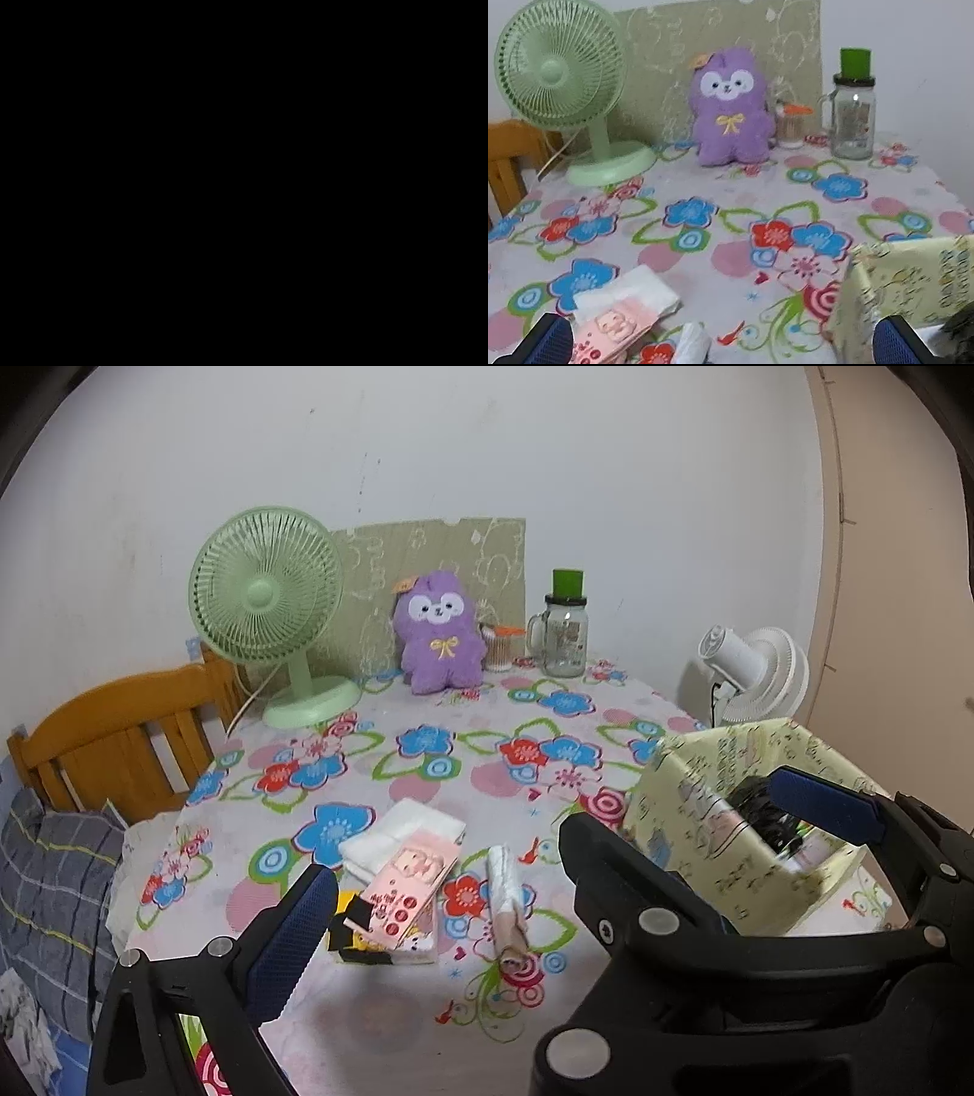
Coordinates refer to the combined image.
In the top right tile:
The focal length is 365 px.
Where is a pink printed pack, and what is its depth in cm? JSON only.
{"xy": [601, 344], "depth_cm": 25.6}
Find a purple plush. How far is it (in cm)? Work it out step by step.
Location: (731, 108)
Opposite edges: (692, 111), (766, 103)
Size in the image = √((766 - 692)² + (111 - 103)²) = 74 px
Actual size ≈ 12.7 cm
Depth = focal length · actual size / size in the image = 365 · 12.7 / 74 = 62.6 cm
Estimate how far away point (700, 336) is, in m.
0.272
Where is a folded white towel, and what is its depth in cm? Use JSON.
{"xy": [630, 289], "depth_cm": 32.1}
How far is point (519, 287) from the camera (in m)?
0.373
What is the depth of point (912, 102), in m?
0.660
